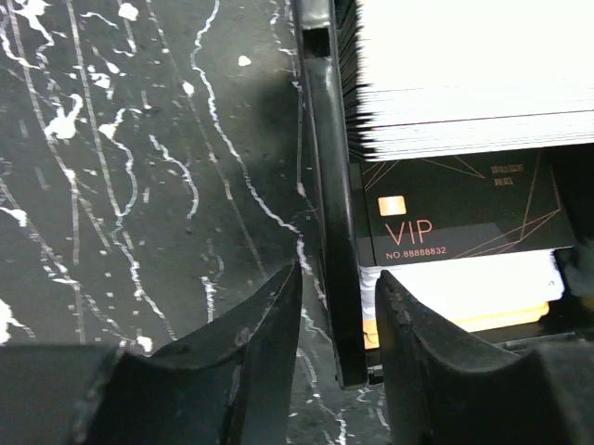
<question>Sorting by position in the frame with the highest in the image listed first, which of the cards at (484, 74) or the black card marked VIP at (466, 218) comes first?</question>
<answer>the cards</answer>
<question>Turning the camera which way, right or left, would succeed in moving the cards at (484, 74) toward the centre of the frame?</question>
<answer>right</answer>
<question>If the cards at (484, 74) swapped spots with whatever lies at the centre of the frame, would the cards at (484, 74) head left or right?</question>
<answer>left</answer>
